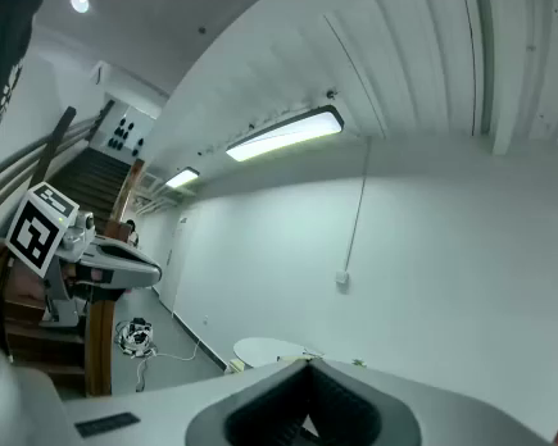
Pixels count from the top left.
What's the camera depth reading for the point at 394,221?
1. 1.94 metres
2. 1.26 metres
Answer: 2
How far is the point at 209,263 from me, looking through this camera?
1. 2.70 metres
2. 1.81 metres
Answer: 1
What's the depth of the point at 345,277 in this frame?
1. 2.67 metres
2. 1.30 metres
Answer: 2
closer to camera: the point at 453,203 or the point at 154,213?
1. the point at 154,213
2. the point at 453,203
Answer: 2
